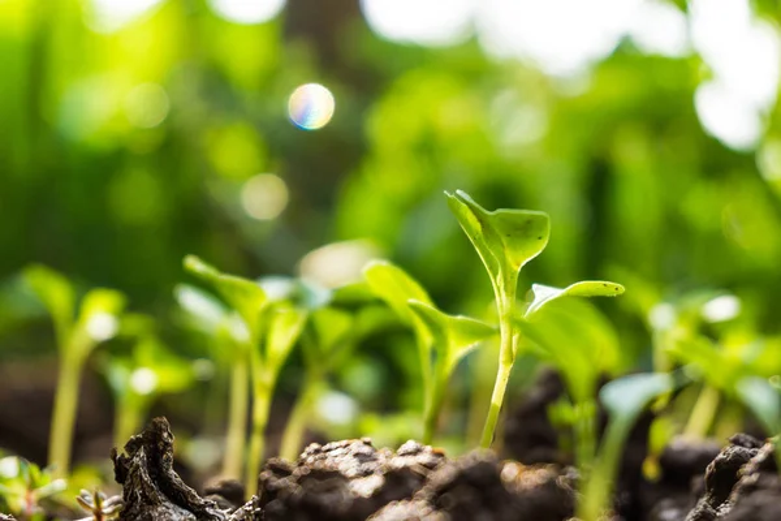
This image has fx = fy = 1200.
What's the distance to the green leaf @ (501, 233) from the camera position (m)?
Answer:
0.214 m
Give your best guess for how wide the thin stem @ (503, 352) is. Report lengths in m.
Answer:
0.003 m
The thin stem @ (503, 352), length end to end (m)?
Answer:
0.033 m
